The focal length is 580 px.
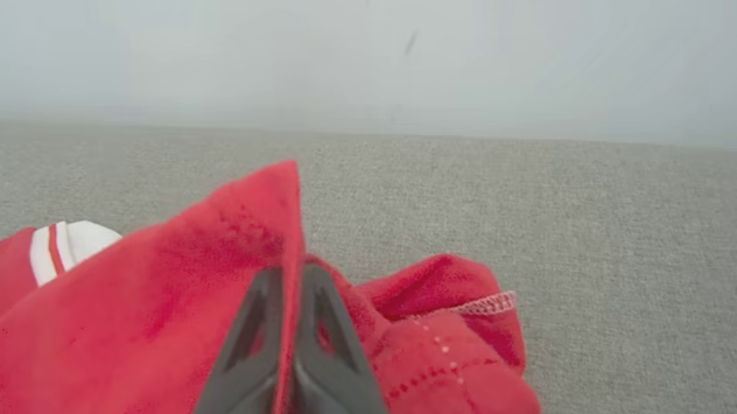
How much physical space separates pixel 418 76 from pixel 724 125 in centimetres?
23.5

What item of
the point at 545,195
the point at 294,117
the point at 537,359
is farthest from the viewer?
the point at 294,117

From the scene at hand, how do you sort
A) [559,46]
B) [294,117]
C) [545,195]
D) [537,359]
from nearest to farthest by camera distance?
[537,359], [545,195], [559,46], [294,117]

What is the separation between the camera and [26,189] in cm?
34.6

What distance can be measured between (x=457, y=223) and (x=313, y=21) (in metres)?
0.273

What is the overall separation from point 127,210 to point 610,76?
365mm

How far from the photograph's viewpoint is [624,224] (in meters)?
0.276

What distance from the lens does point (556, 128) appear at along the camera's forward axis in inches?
19.54

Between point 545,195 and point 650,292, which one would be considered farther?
point 545,195

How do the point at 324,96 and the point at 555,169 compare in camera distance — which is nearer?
the point at 555,169

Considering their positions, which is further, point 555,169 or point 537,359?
point 555,169

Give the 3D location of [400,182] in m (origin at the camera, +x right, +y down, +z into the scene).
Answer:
(0.017, -0.013, 0.322)

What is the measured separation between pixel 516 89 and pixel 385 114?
109 mm

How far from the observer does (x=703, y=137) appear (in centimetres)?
47.5

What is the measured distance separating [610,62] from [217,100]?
13.16 inches

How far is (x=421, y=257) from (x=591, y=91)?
11.02 inches

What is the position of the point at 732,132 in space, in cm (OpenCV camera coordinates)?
(27.5, -5.5, 46.9)

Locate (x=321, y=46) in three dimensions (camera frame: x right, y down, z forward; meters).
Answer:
(-0.041, -0.134, 0.497)

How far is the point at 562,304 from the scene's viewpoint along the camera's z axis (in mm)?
234

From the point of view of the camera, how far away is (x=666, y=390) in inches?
7.77

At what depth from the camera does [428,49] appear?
481mm

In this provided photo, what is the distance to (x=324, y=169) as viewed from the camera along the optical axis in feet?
1.117

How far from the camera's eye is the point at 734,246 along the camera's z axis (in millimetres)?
257
